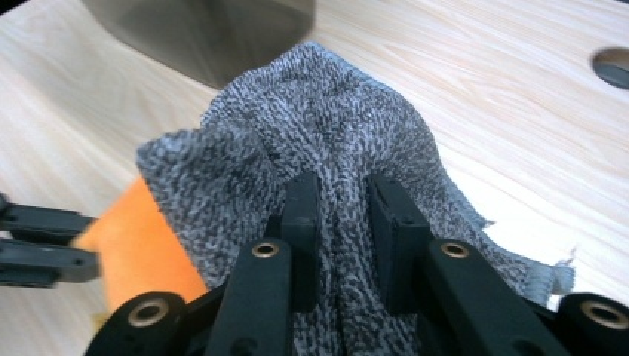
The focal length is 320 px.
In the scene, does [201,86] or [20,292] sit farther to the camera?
[201,86]

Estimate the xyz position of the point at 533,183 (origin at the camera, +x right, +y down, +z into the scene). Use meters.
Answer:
(0.148, 0.004, 0.215)

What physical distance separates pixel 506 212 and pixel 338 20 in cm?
22.8

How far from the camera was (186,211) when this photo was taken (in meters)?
0.085

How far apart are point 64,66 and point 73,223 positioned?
9.94 inches

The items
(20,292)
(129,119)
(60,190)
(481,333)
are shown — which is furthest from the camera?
(129,119)

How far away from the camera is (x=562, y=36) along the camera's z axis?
0.918 ft

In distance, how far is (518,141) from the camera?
23.2cm

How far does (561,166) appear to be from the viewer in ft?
0.720

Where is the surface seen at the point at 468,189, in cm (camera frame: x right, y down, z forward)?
(10.4, 0.8, 21.7)

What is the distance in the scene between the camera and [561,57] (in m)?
0.268

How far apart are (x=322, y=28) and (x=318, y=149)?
0.239 m

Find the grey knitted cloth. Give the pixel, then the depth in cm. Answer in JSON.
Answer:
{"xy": [327, 140], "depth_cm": 11.2}

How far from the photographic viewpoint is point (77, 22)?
34.5 centimetres

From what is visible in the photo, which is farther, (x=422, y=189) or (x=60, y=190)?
(x=60, y=190)

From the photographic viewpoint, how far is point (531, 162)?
0.223 metres

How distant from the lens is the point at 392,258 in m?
0.076

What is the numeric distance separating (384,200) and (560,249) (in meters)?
0.173
